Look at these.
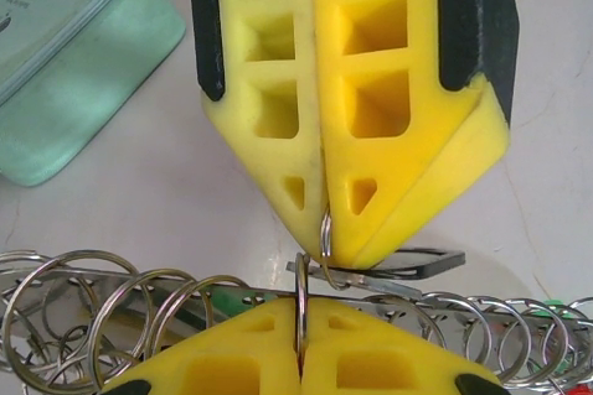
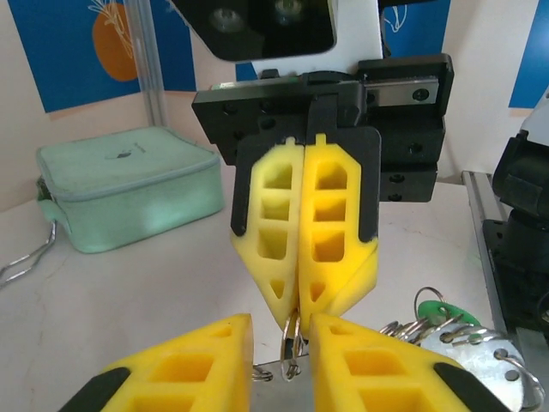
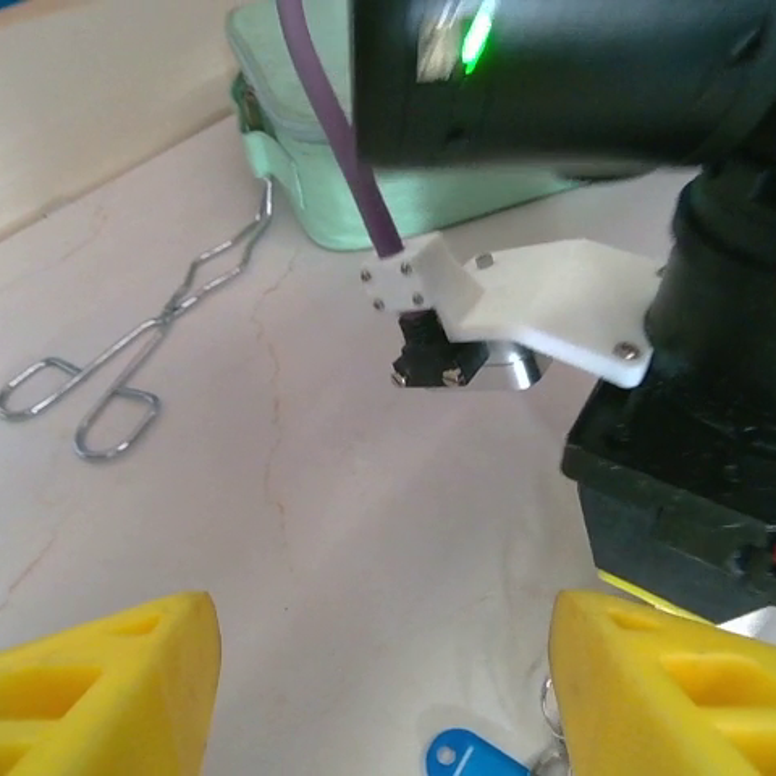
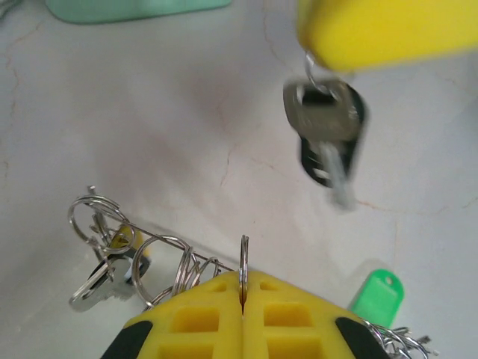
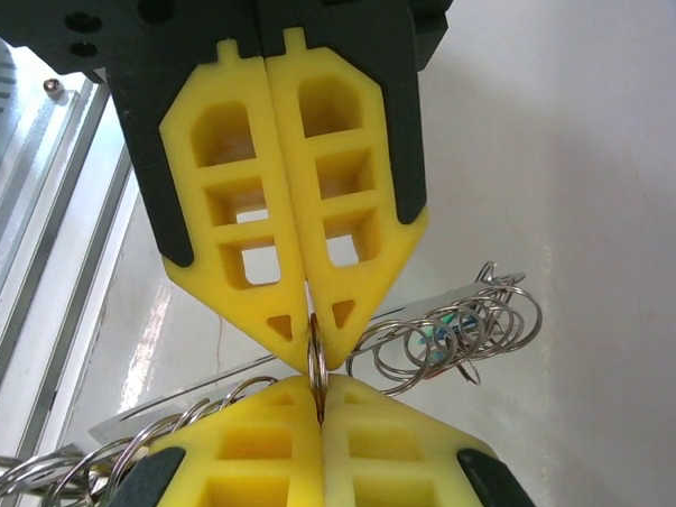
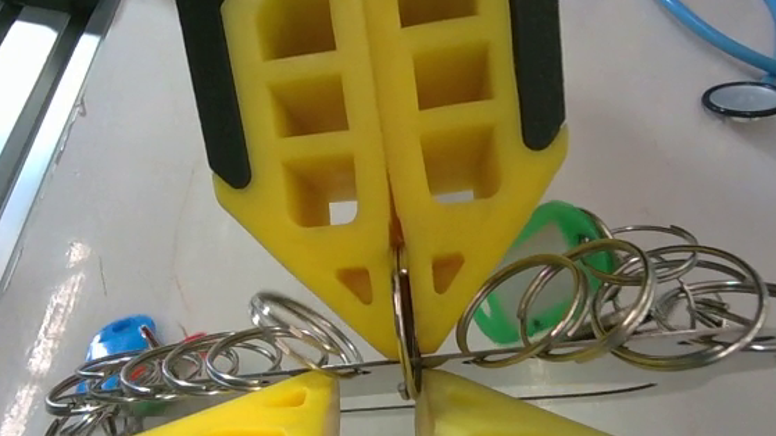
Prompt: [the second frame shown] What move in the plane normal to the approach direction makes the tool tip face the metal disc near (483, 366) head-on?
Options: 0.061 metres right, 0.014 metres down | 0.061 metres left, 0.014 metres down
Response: 0.061 metres right, 0.014 metres down

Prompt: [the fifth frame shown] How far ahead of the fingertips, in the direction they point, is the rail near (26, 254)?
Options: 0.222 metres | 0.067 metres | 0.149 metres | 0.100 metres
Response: 0.149 metres

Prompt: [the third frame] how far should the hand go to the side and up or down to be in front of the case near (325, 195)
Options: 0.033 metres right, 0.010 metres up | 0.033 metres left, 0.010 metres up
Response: 0.033 metres left, 0.010 metres up

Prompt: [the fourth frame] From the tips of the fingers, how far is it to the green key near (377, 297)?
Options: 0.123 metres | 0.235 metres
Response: 0.123 metres

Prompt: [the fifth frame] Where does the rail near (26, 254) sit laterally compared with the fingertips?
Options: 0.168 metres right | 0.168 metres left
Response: 0.168 metres left

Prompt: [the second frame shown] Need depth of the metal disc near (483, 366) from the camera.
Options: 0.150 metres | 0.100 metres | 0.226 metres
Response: 0.100 metres

